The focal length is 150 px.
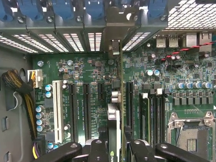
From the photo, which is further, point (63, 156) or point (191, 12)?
point (191, 12)

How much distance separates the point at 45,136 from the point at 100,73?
0.394ft

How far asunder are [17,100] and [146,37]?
0.15m

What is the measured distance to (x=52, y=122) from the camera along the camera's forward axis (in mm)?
211

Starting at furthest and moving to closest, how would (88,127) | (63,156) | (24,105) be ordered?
(88,127)
(24,105)
(63,156)

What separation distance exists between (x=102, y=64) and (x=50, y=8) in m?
0.12

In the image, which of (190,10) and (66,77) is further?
(66,77)

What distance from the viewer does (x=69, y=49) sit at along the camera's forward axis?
18.4 centimetres

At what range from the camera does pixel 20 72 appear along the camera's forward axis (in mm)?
187

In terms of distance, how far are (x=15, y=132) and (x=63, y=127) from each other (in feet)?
0.20

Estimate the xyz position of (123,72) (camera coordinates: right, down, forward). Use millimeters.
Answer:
(23, -12, 219)

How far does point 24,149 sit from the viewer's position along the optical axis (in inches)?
7.37

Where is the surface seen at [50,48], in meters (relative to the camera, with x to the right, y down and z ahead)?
(-0.069, -0.038, 0.177)

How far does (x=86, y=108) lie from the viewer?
0.21m

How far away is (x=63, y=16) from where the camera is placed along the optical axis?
0.10 m

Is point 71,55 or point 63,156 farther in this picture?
point 71,55

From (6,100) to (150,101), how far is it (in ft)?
0.59

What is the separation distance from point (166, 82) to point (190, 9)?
0.12m

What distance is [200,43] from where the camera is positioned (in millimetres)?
197

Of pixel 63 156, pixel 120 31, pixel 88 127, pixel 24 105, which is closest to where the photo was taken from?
pixel 63 156

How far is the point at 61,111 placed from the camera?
0.20 m

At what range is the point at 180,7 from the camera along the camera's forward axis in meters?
0.12

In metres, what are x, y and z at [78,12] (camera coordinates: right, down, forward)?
(-0.020, -0.048, 0.104)
